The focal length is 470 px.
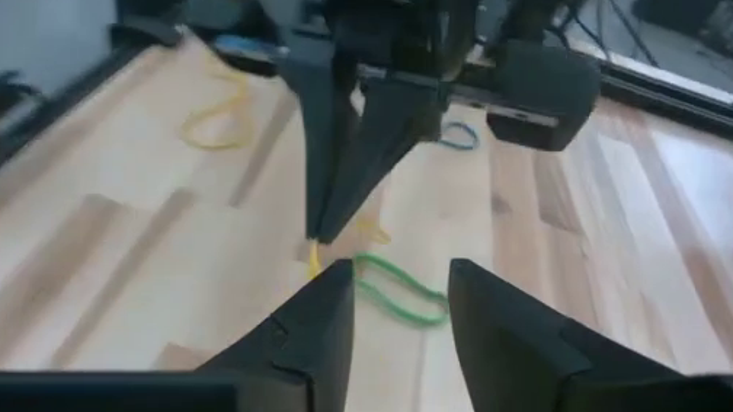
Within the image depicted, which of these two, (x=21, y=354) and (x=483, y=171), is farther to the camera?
(x=483, y=171)

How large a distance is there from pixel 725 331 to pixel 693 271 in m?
0.057

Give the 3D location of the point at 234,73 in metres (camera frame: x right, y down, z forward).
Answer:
(-0.119, -0.120, 0.421)

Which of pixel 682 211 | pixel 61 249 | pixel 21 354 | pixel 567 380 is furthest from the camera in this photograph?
pixel 682 211

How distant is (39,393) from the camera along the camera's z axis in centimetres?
3.5

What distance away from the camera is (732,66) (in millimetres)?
3638

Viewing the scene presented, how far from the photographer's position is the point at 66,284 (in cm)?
24.3

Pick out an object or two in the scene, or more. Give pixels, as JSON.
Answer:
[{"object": "green band", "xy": [391, 288]}]

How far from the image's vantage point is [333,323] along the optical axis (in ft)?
0.244

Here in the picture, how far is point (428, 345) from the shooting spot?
0.914 feet

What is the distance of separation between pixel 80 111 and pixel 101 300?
16.4 cm

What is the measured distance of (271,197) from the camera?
32.7 cm

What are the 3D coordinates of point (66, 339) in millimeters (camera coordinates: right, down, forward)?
(-145, 64, 225)

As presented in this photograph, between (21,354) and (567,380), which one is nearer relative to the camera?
(567,380)

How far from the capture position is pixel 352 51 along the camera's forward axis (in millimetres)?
203

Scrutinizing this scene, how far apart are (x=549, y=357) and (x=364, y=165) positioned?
0.484 ft

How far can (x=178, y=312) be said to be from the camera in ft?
0.819

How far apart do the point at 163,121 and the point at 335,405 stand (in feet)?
1.059
